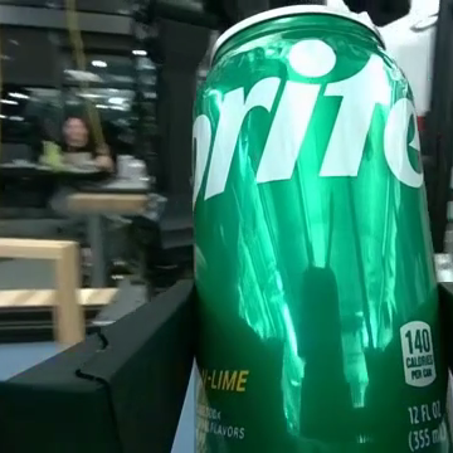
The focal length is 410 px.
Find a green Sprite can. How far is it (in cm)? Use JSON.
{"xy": [322, 366], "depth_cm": 8.5}
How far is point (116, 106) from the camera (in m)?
3.190
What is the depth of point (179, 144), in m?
0.477
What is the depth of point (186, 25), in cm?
44.6
